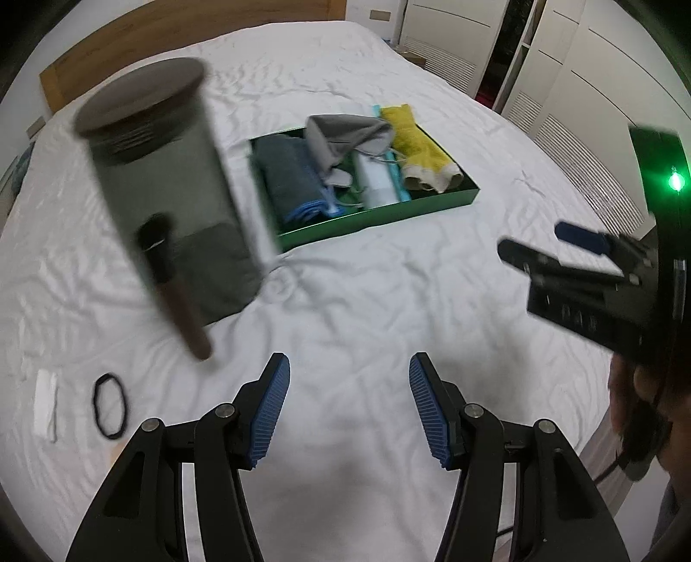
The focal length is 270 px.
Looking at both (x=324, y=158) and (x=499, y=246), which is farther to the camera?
(x=324, y=158)

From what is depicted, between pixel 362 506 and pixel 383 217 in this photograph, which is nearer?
pixel 362 506

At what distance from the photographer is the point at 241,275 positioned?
9.20 inches

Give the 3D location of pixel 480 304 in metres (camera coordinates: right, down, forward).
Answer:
(0.155, 0.014, 0.276)

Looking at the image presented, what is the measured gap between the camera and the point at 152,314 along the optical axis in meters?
0.240

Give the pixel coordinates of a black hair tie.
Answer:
(110, 404)

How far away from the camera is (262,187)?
0.987ft

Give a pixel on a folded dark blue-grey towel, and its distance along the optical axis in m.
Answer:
[287, 173], 0.290 m

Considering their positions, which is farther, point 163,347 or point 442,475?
point 163,347

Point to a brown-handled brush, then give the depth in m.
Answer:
(173, 285), 0.133 m

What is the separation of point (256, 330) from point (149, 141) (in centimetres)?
19.2

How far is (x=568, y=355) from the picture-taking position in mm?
260

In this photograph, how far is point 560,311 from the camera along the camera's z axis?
94mm

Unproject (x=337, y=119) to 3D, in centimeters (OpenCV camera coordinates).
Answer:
(-1.0, -24.7, 32.3)

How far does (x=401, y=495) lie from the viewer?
0.186m

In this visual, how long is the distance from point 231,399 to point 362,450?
0.125 m

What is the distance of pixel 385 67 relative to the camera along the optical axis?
1.985 ft

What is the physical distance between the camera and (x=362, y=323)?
0.839 feet

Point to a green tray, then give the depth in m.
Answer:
[389, 214], 0.306 m

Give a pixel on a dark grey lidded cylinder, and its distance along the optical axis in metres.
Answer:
(169,182), 0.117 metres

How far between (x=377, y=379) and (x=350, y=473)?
91 mm

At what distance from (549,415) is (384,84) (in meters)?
0.767

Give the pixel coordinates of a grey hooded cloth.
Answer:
[346, 134]
